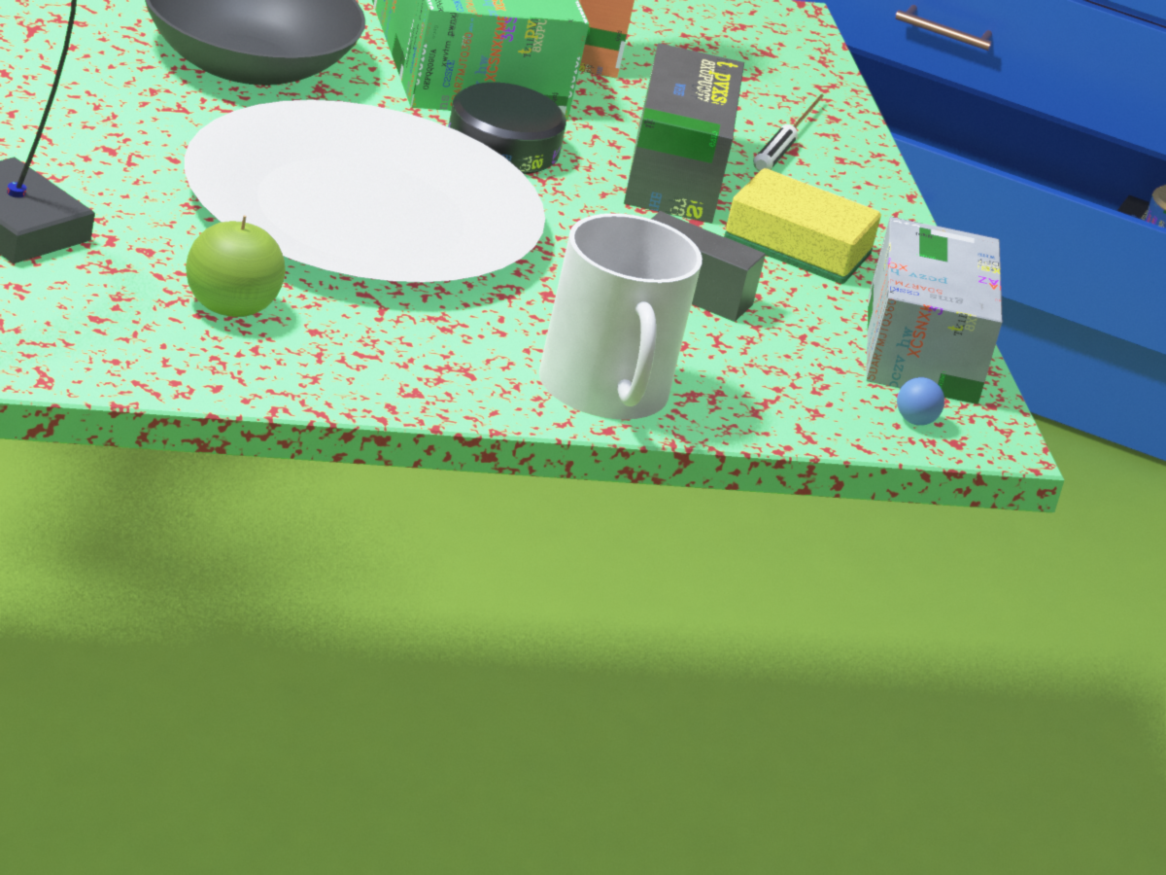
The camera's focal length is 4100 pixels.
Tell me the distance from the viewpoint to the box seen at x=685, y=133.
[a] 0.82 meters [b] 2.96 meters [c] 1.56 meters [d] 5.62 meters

[b]

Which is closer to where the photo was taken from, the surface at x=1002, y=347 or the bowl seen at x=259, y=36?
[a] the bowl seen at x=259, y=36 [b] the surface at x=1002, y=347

[a]

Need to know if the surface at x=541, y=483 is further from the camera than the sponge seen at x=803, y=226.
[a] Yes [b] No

[a]

